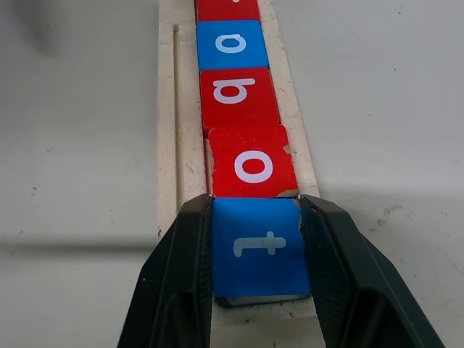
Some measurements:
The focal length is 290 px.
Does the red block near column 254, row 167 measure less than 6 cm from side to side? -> Yes.
